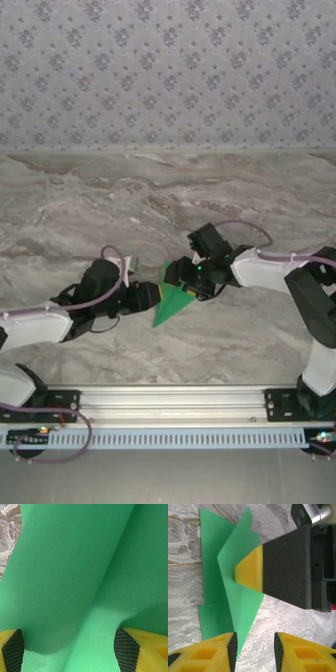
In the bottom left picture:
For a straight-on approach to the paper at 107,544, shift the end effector 1 cm right and 5 cm up.
